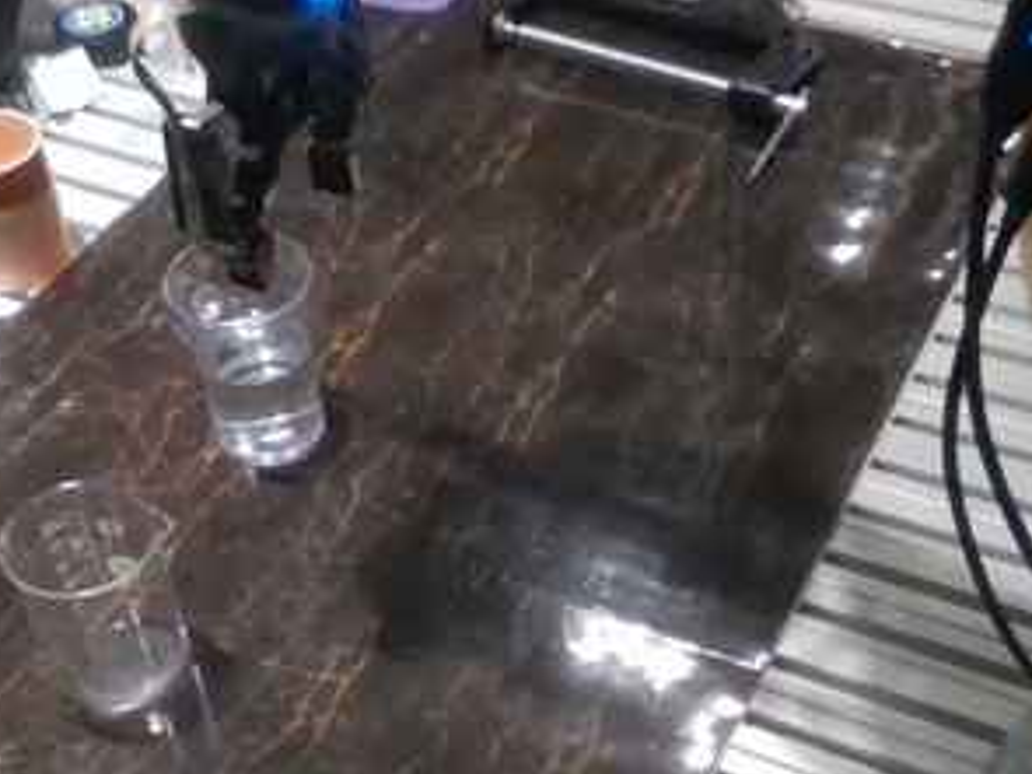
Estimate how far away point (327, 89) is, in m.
0.789
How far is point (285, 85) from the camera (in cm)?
76.4
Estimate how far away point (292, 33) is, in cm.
71.7
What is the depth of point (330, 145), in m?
0.841
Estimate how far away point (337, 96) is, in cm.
80.0
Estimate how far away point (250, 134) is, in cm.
75.4
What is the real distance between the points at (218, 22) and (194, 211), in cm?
8.9
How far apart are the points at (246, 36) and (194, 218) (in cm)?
8.9
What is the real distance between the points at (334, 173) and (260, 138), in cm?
10.0
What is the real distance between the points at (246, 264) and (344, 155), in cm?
9.3
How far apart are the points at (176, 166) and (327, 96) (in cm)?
9.6
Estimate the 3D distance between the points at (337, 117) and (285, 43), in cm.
9.9
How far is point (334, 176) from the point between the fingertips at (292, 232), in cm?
4.4
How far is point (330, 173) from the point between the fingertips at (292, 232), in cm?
4.4
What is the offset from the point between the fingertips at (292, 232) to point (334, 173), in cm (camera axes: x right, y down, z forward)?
2.0, -3.5, 1.8
